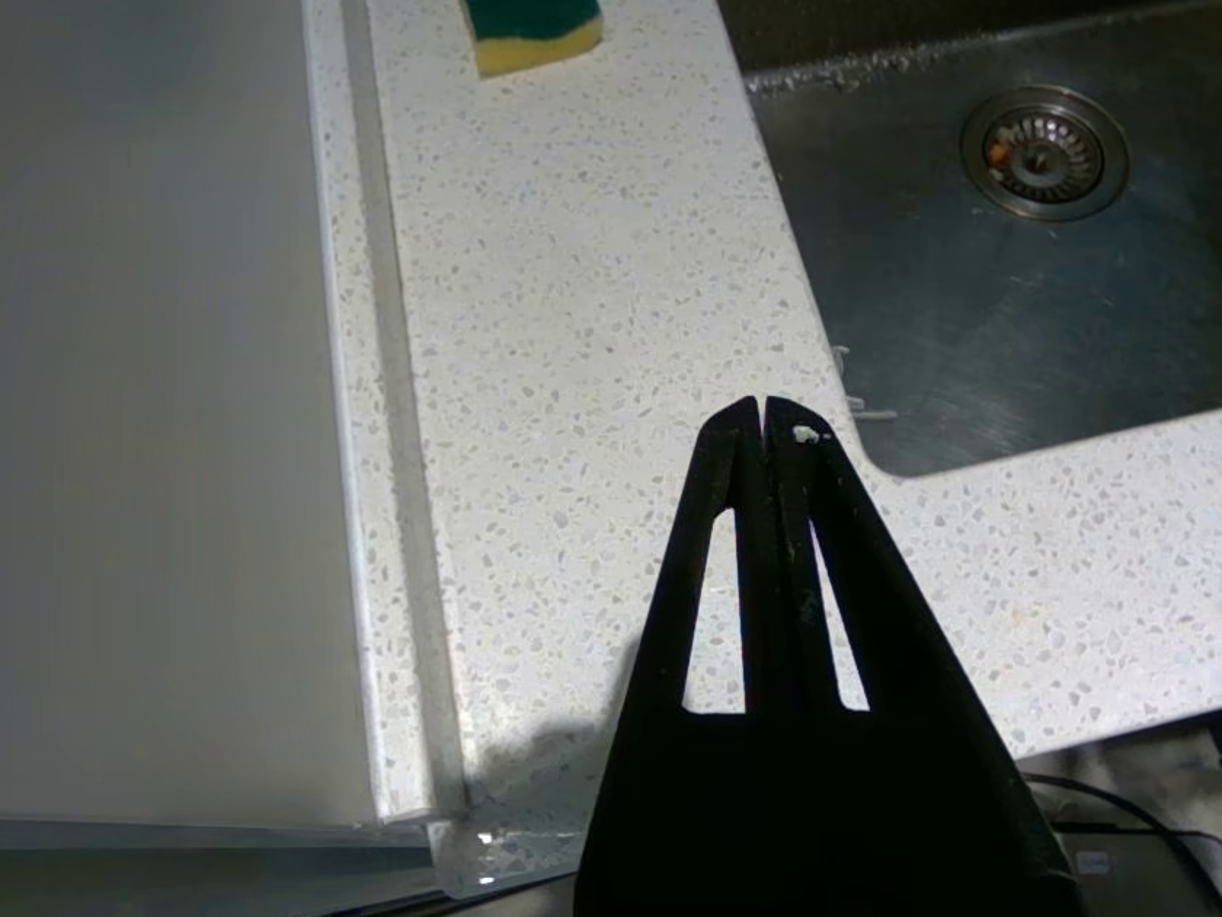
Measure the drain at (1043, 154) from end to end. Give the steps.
True span ≈ 11.4 cm
Opposite edges: (962, 154), (1126, 154)
Span in the image = 1126 − 962 = 164 px
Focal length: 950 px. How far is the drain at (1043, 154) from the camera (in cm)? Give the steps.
Distance from the camera = focal length × true span ÷ span in the image = 950 × 11.4 ÷ 164 = 66.0 cm
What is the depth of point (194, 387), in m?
0.214
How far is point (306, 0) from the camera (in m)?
0.352
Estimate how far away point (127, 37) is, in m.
0.227
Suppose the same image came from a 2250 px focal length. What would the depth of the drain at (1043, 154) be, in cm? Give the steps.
Distance from the camera = focal length × true span ÷ span in the image = 2250 × 11.4 ÷ 164 = 156.4 cm
